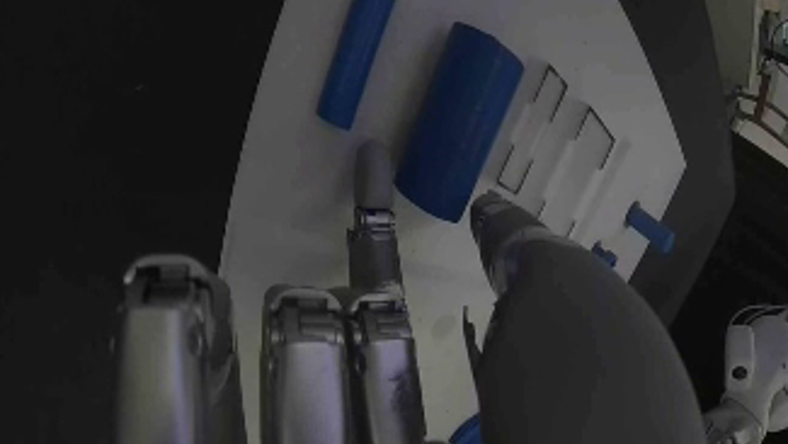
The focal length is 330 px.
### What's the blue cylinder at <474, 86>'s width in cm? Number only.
2.9

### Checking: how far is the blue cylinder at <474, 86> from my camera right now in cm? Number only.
11.1

